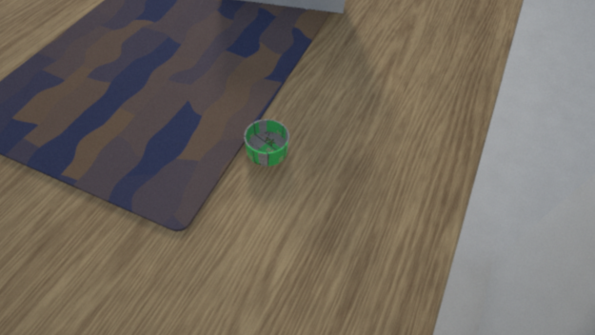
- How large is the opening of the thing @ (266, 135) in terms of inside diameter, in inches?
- About 1.2 inches.
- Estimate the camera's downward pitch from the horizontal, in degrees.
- About 54°.
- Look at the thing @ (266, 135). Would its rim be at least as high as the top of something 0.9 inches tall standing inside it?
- No.
